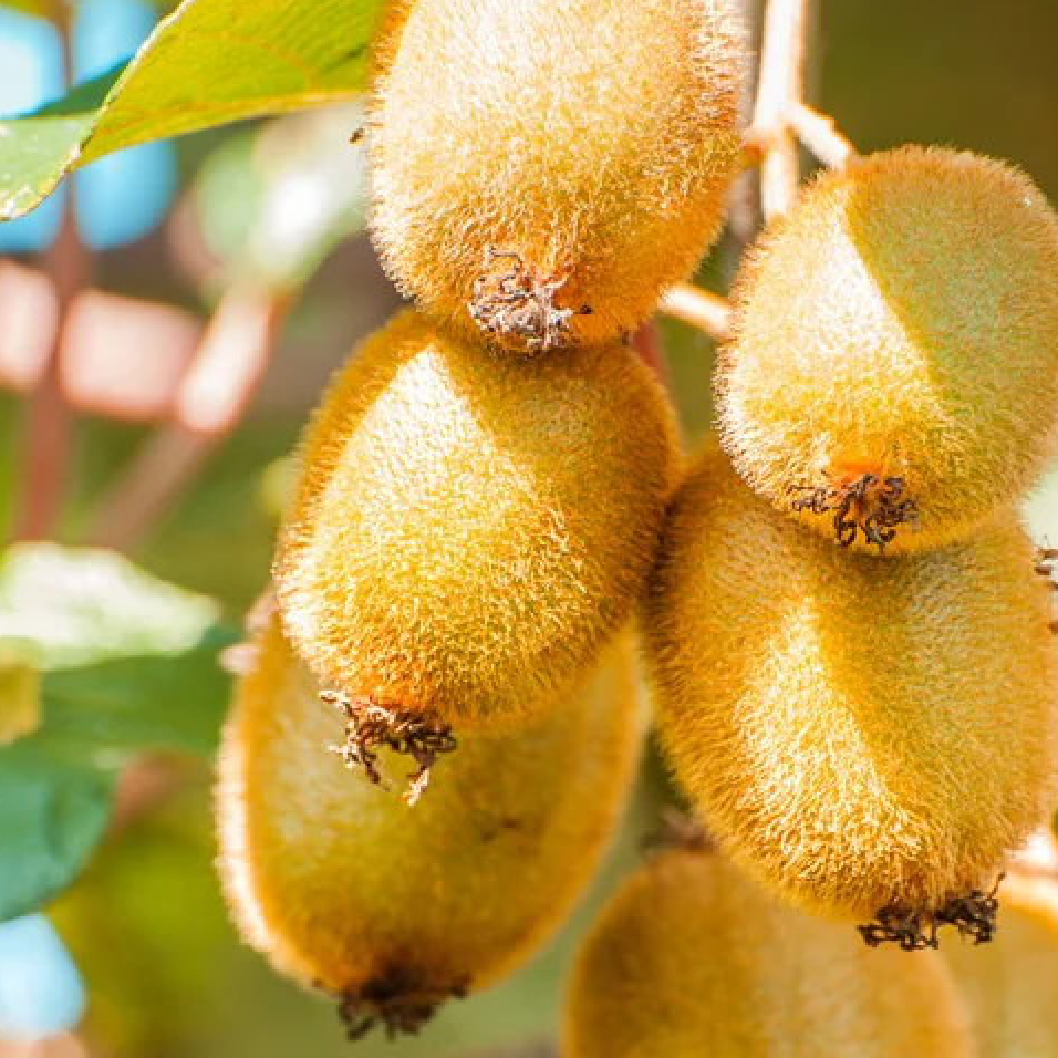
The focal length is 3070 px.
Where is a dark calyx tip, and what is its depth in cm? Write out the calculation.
Position in the image: (932, 921)
Opposite edges: (859, 935), (997, 913)
Span in the image = √((997 − 859)² + (935 − 913)²) = 140 px
Physical span ≈ 1.8 cm
Depth = focal length × physical span ÷ span in the image = 3070 × 1.8 ÷ 140 = 39.5 cm
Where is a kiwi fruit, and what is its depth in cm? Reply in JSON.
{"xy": [554, 107], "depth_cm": 37.3}
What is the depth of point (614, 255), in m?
0.377
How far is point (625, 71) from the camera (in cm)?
37.7
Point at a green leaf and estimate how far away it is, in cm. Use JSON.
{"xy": [229, 49], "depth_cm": 42.0}
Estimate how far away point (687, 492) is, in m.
0.405
